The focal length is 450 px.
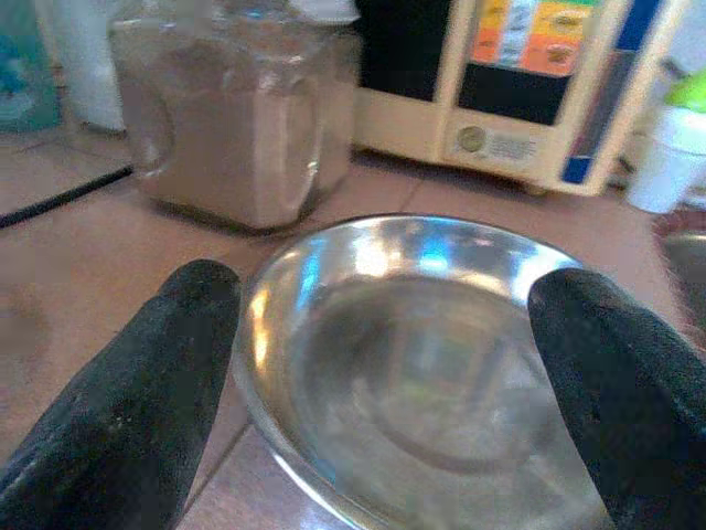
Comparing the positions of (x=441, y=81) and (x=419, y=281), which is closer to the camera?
(x=419, y=281)

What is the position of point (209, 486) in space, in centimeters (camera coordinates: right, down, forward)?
(-4.9, 7.3, 14.8)

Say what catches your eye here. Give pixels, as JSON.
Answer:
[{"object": "steel bowl", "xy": [429, 352]}]

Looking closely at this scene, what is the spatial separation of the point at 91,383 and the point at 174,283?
0.028 metres

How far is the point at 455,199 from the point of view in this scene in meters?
0.338

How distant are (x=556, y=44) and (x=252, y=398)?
0.282 m

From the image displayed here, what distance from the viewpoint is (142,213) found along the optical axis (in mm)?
281

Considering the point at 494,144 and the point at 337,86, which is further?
the point at 494,144

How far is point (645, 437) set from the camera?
64 millimetres

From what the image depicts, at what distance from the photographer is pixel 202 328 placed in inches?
3.12

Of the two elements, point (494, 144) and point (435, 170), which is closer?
point (494, 144)

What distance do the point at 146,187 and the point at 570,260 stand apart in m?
0.246

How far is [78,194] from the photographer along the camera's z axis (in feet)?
0.945

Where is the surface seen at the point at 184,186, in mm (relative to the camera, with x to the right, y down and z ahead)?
(-101, -48, 262)

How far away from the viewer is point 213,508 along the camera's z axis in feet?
0.469

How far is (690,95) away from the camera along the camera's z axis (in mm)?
324

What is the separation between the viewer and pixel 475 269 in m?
0.236

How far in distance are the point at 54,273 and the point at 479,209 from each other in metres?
0.271
